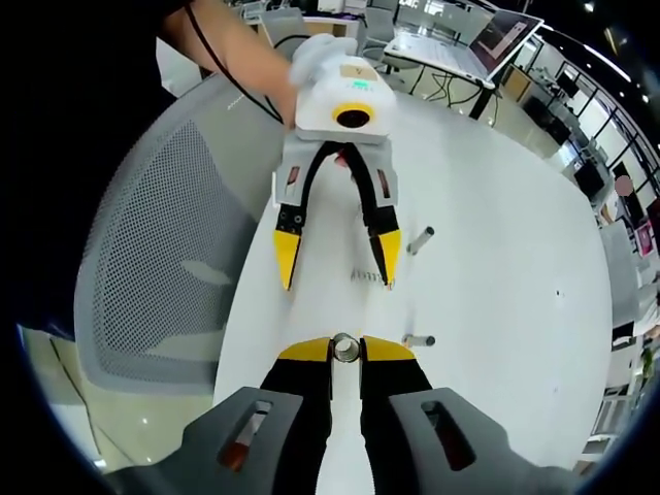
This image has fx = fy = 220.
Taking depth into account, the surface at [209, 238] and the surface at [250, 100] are 20.8 cm apart.
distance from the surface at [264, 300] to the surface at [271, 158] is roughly 22.2 cm
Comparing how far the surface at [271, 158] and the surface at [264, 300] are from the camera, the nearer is the surface at [264, 300].
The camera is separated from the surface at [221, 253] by 25.7 cm.
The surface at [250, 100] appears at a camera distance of 25.3 cm.
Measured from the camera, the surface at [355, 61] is 11.2 cm away.
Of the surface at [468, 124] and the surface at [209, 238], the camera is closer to the surface at [209, 238].
